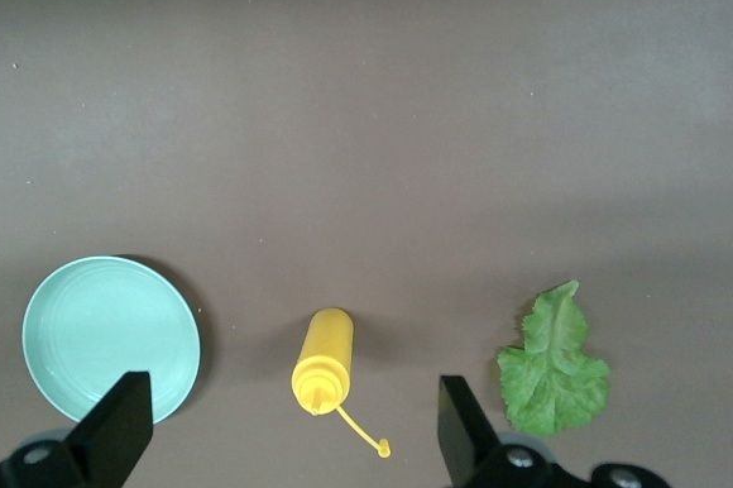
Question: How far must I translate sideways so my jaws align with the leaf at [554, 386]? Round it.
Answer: Right 25 centimeters.

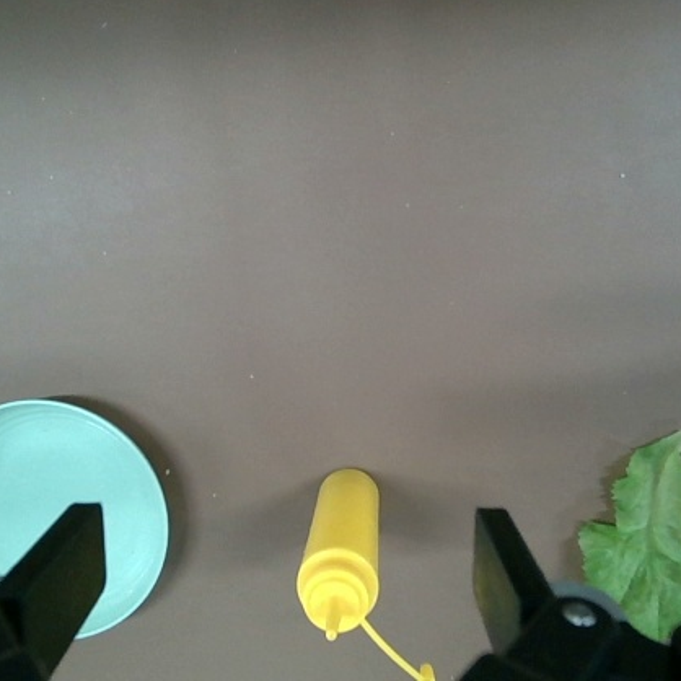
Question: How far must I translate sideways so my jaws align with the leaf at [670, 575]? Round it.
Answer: Right 27 centimeters.

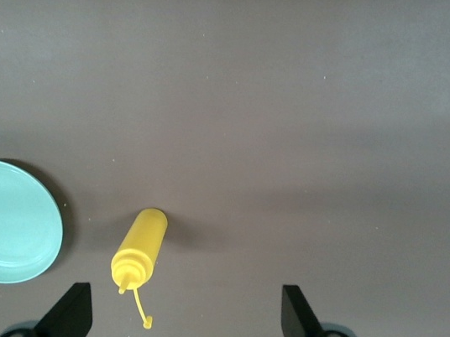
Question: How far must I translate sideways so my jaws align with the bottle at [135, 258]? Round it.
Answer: Left 7 centimeters.

